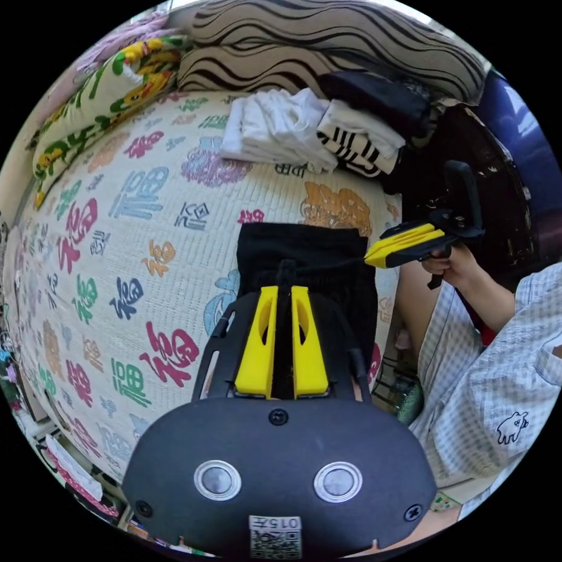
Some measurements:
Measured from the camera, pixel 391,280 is 14.8 inches away.
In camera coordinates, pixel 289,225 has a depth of 13.6 inches.
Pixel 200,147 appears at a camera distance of 14.0 inches.
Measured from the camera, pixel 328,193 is 15.2 inches away.
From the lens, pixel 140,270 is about 11.5 inches away.
